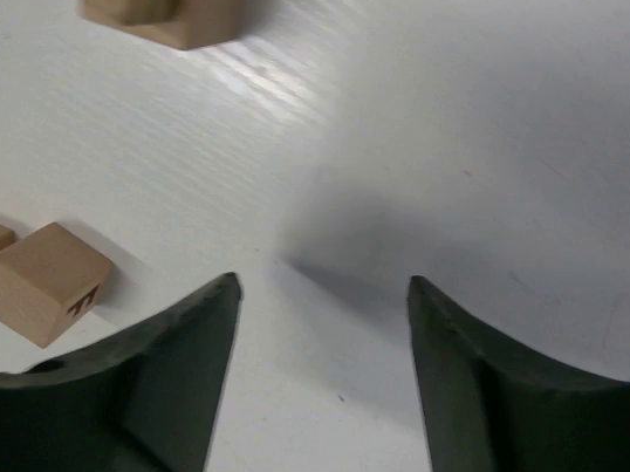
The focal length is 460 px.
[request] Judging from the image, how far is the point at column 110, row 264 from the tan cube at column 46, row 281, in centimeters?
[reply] 2.5
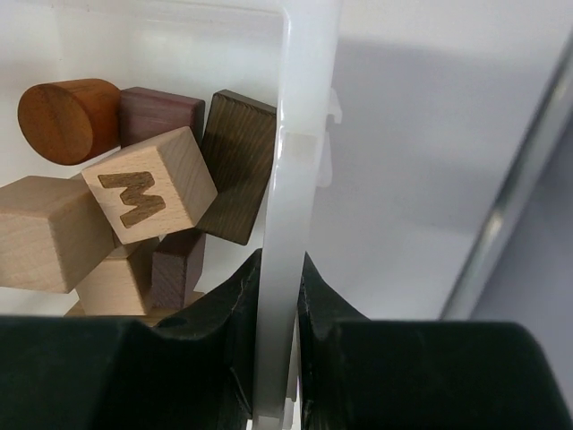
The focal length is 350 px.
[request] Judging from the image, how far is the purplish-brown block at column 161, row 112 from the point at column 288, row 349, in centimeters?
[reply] 10.2
